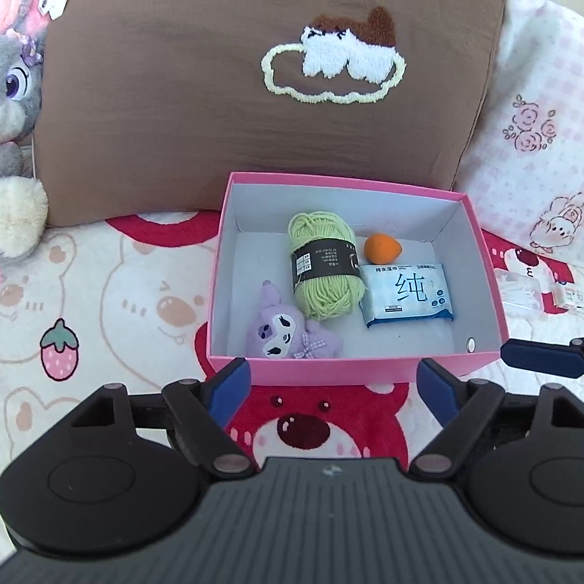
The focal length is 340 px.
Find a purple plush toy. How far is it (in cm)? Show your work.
Location: (279, 333)
Edge pixels: (256, 318), (342, 344)
Size in the image = sqrt((342 - 256)^2 + (344 - 318)^2) = 90 px
Real size: about 9.6 cm
Distance = focal length * real size / size in the image = 340 * 9.6 / 90 = 36.3 cm
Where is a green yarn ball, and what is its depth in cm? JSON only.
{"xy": [323, 297], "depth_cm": 35.7}
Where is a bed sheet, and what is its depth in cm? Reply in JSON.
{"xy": [121, 289], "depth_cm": 37.8}
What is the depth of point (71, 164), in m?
0.341
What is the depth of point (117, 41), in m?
0.286
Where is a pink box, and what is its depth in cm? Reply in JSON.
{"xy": [435, 227], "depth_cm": 45.6}
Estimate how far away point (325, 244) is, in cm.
36.8
